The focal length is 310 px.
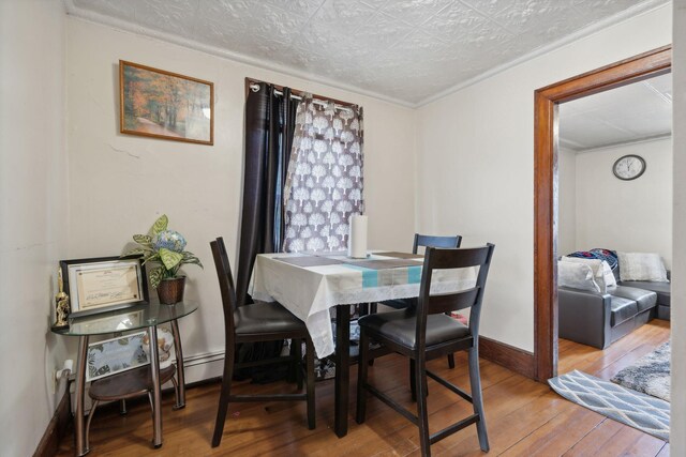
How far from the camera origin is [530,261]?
91.0 inches

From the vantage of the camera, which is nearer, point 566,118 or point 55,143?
point 55,143

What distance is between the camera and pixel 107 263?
1752 mm

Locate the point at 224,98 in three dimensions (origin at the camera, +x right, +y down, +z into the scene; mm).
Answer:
(-847, -928, 2240)

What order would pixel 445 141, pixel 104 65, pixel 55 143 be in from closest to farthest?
pixel 55 143 < pixel 104 65 < pixel 445 141

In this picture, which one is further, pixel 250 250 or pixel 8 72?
pixel 250 250

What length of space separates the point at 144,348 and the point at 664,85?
4.59 m

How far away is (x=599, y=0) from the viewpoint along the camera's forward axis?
5.68 feet

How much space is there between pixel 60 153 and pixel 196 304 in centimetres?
108

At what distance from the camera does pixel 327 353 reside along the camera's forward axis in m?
1.41

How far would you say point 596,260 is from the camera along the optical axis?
302cm

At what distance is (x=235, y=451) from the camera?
151 centimetres

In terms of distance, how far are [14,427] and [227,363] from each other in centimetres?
72

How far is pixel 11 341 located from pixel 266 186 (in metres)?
1.53

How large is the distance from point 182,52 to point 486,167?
7.98 feet

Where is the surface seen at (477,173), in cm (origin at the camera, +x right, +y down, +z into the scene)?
(116, -47, 270)

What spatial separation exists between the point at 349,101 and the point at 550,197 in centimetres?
179

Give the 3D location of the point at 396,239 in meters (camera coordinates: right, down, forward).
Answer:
(0.54, 0.11, 3.16)

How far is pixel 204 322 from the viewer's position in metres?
2.17

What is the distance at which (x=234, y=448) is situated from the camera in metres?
1.52

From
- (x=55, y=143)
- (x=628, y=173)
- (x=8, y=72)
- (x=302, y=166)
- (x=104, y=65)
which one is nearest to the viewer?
(x=8, y=72)

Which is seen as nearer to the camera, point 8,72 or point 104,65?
point 8,72

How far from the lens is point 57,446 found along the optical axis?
1.51 m
